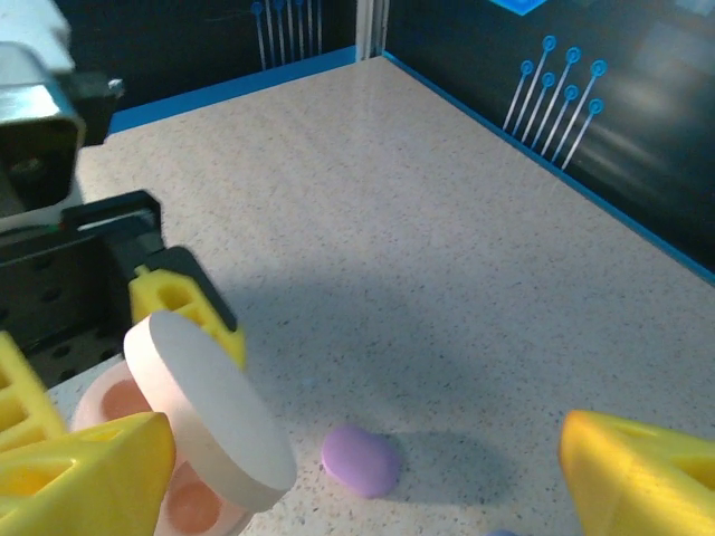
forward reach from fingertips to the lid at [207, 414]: 0.3 inches
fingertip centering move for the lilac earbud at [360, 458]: Left: 0.1 inches; down: 7.4 inches
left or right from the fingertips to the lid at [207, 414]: Left
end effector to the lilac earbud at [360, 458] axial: 6.1 inches
